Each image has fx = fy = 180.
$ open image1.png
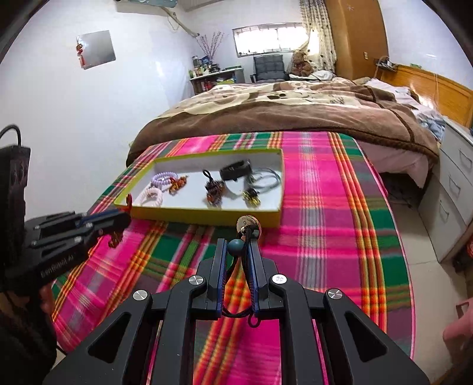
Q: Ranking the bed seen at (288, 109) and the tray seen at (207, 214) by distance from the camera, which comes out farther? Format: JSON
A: {"value": "bed"}
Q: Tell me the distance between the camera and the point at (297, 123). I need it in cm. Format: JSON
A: {"value_cm": 66.5}
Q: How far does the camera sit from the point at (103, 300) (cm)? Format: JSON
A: {"value_cm": 16.6}
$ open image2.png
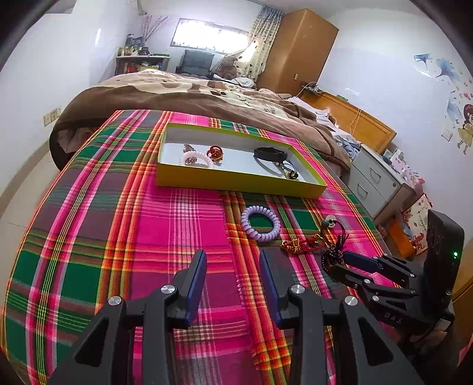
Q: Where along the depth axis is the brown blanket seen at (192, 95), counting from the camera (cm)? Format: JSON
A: {"value_cm": 77.4}
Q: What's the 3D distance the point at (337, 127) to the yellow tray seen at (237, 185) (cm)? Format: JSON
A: {"value_cm": 168.0}
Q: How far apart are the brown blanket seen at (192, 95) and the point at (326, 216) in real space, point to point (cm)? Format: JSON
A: {"value_cm": 84.5}
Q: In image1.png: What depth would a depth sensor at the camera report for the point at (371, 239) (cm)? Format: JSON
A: {"value_cm": 17.0}
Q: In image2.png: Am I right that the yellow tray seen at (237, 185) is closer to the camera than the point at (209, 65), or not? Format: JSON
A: {"value": true}
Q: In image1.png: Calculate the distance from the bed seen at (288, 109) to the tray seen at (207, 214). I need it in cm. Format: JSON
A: {"value_cm": 75.3}
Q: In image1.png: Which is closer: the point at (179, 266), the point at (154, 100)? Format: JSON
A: {"value": "point at (179, 266)"}
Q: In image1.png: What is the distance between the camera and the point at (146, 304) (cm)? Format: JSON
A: {"value_cm": 6.0}
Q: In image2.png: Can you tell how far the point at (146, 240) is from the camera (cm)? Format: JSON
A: {"value_cm": 16.0}
